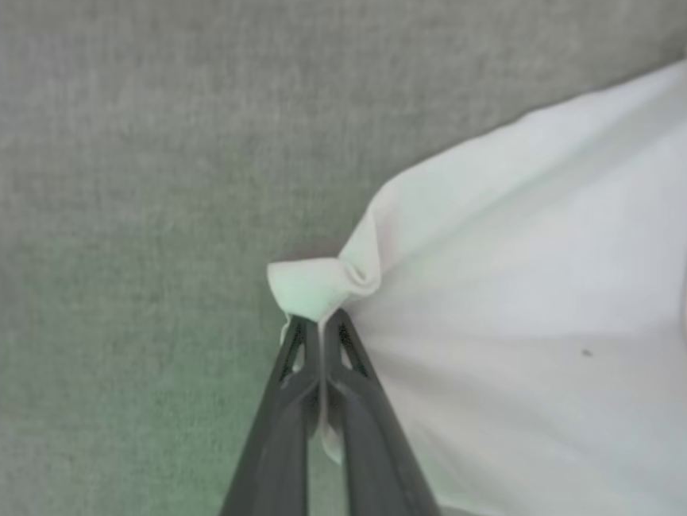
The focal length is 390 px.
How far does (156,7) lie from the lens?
0.09 meters

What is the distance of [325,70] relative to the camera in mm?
88

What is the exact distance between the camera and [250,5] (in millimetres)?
87

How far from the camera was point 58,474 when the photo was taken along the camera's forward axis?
0.10 meters

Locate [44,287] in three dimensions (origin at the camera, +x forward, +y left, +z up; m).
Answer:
(0.095, 0.077, -0.007)

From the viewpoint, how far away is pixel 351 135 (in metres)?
0.09

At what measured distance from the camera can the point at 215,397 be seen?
0.10m

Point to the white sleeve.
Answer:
[557,358]

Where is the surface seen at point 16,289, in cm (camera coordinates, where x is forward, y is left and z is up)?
(9.5, 8.5, -0.8)

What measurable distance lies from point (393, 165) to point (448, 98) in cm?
1.9

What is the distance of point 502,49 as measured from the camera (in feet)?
0.29

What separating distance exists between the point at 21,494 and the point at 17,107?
109 millimetres

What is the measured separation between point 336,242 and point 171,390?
0.06m

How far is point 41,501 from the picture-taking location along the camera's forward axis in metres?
0.10

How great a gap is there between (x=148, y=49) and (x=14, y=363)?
89mm
